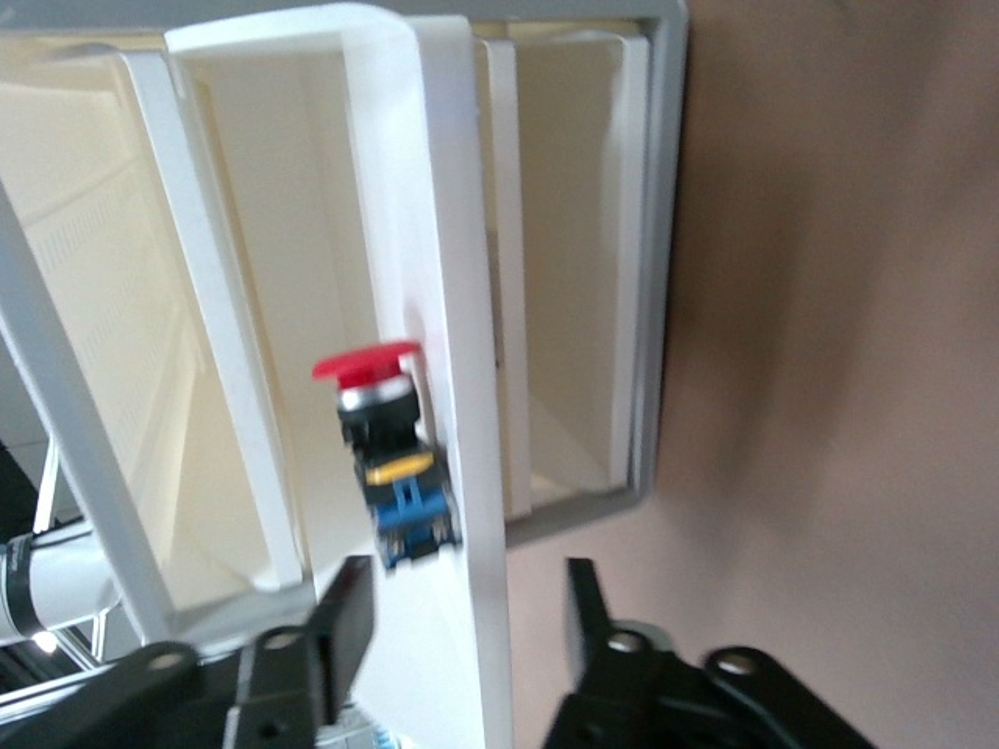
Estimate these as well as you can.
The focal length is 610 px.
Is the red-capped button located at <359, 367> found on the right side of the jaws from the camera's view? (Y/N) N
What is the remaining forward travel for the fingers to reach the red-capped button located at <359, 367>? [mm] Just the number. 37
